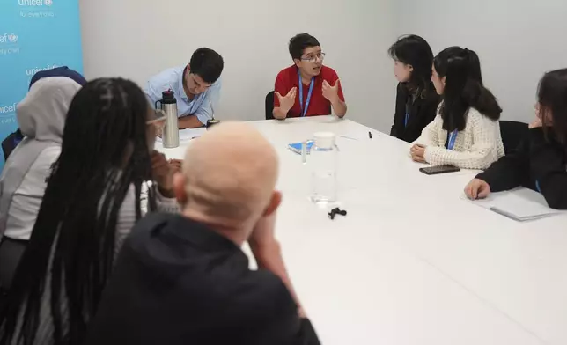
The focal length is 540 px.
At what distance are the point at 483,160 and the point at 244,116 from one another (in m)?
2.44

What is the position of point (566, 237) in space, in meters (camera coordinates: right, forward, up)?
(0.89, 1.71, -0.20)

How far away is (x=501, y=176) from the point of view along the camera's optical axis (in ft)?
6.98

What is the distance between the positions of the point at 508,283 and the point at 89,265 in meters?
1.05

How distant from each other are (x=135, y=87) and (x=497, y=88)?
3.21 metres

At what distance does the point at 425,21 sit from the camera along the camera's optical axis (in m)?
4.51

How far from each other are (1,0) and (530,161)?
2.81 meters

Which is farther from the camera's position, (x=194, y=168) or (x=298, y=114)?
(x=298, y=114)

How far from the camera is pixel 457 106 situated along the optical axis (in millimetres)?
2465

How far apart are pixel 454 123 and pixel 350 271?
123 centimetres

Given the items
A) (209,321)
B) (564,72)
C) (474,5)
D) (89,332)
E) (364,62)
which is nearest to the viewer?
(209,321)

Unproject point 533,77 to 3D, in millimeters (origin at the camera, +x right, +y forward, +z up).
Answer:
(1646, 3568, 628)

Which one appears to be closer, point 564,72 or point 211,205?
point 211,205

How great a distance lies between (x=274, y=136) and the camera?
3023mm

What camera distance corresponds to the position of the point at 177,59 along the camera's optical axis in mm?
4105

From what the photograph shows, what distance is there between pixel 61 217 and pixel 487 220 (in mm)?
1361

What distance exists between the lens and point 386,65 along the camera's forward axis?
489cm

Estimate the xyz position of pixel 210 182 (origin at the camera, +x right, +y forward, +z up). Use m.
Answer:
(-0.11, 0.85, -0.02)

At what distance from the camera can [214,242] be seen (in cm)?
85

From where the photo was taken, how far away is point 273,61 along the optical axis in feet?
14.5

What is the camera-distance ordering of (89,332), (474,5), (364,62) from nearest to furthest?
(89,332), (474,5), (364,62)

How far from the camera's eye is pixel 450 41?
168 inches

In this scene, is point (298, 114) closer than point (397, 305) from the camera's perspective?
No
